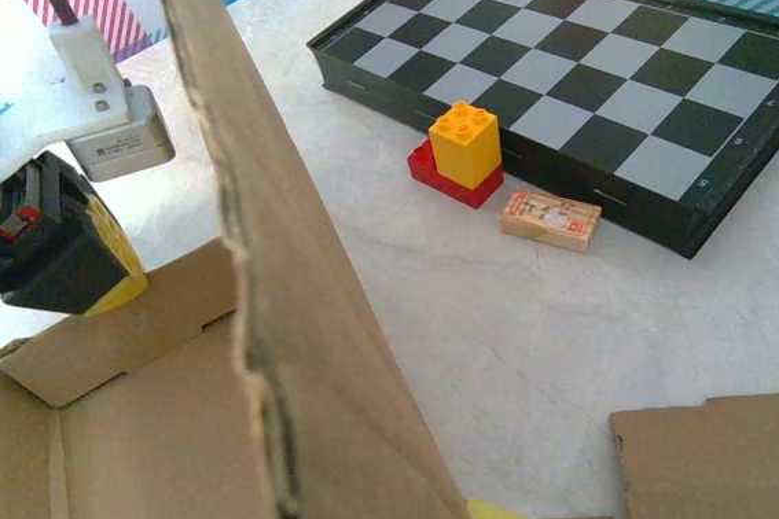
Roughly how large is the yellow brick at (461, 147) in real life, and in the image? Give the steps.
True size: about 5.4 cm
Endpoints: (438, 171), (494, 115)
Size in the image = sqrt((494 - 438)^2 + (171 - 115)^2) = 79 px
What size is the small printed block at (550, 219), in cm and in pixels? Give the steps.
True size: about 5.9 cm
Endpoints: (506, 208), (594, 230)
Size in the image = sqrt((594 - 506)^2 + (230 - 208)^2) = 91 px
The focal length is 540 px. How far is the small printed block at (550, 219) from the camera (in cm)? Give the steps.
Distance = focal length * true size / size in the image = 540 * 5.9 / 91 = 35.0 cm
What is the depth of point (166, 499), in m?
0.304
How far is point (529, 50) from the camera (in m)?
0.397
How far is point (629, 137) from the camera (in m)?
0.333
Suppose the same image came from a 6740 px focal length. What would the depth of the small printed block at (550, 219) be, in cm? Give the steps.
Distance = focal length * true size / size in the image = 6740 * 5.9 / 91 = 437.0 cm
